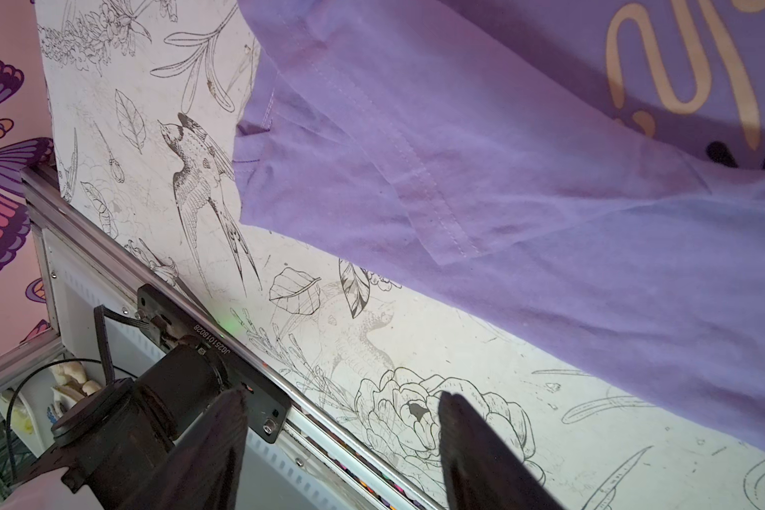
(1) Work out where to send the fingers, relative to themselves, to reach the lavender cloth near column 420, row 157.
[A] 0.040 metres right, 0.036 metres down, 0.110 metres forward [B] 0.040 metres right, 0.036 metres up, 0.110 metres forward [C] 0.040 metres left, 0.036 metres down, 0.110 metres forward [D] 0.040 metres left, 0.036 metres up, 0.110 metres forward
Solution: [B] 0.040 metres right, 0.036 metres up, 0.110 metres forward
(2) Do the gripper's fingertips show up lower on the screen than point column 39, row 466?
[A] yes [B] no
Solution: [B] no
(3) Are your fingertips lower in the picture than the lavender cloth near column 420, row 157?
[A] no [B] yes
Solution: [B] yes
